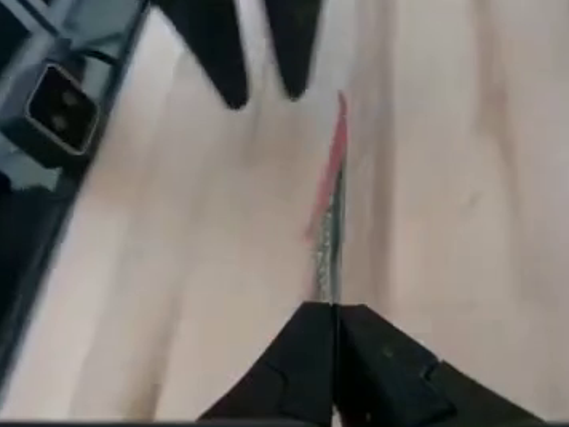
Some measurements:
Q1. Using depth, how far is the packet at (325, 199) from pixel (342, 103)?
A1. Somewhere around 5.6 cm.

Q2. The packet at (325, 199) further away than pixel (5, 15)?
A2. No

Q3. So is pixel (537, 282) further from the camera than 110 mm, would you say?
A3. Yes

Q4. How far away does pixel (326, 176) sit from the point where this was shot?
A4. That's 23.5 cm.

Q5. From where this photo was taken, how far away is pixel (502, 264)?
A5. Roughly 18.1 cm from the viewpoint.

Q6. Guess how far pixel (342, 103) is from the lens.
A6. It's roughly 25.6 cm from the lens.

